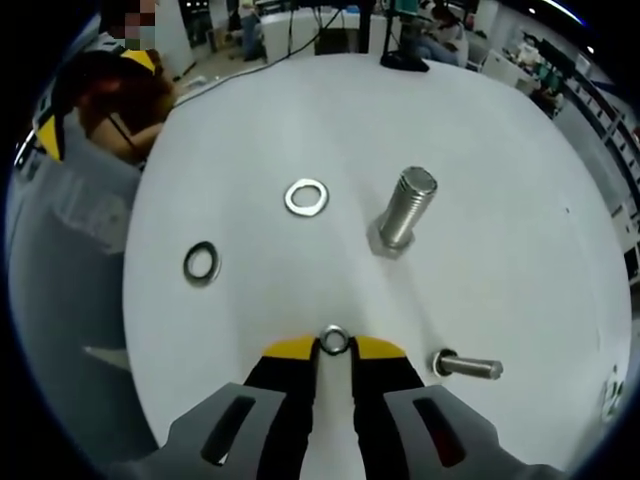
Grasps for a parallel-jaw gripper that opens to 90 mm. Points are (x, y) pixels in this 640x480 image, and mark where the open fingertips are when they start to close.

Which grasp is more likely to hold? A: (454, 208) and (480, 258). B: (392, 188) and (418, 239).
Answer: B

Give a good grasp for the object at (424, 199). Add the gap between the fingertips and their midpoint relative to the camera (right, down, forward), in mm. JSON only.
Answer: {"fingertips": [[380, 171], [426, 265]], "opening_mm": 66, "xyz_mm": [43, -18, 116]}

